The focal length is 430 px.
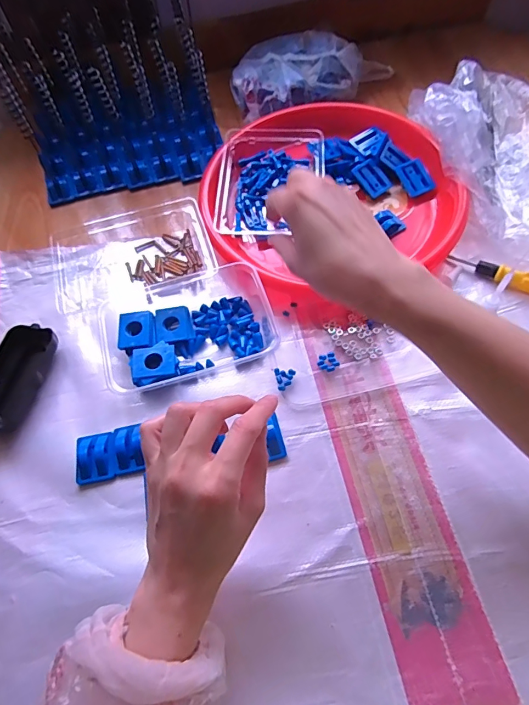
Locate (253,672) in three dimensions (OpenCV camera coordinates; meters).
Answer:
(-0.008, 0.228, 0.306)

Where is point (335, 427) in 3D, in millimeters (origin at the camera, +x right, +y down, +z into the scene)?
(66, 70, 403)

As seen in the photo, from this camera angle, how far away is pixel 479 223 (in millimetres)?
485

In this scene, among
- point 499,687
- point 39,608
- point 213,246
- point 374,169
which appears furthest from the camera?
point 374,169

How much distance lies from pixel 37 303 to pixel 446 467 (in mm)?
462

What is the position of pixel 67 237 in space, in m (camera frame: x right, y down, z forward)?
(-0.248, -0.144, 0.547)

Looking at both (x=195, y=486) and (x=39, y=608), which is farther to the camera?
(x=39, y=608)

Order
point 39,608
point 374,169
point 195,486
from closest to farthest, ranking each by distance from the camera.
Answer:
point 195,486 → point 39,608 → point 374,169

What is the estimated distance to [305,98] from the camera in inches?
23.31

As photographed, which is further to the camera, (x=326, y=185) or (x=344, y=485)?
(x=344, y=485)

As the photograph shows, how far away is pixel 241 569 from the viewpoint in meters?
0.339

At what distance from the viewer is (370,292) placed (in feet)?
0.946

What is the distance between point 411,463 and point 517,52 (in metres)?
0.666

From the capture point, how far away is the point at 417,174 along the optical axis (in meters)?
0.531

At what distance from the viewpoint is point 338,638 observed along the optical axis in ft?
1.054

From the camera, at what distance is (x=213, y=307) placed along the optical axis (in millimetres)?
468

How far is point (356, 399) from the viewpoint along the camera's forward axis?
414 millimetres

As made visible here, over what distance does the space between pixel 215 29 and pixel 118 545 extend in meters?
0.724

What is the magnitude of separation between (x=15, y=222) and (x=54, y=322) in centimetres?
18.7

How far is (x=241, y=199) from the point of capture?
1.759 feet

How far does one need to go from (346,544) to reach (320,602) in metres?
0.048

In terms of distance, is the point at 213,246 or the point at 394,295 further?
the point at 213,246

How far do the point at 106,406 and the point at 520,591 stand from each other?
0.389 m
